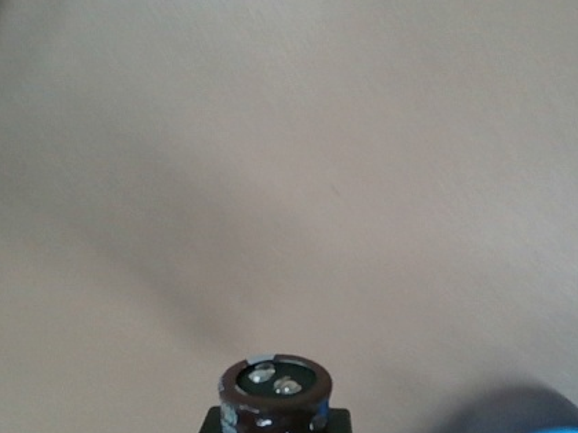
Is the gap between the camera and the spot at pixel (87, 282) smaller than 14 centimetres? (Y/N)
N
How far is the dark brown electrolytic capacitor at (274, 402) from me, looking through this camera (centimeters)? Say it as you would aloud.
thirteen centimetres
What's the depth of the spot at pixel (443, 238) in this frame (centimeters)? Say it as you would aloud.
twenty-four centimetres
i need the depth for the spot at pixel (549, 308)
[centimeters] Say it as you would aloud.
twenty-four centimetres
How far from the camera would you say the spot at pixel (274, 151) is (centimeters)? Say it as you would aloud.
twenty-four centimetres
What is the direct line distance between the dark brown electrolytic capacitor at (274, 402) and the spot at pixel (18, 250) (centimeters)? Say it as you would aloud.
nineteen centimetres
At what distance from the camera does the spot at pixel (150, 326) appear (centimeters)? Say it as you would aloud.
twenty-seven centimetres
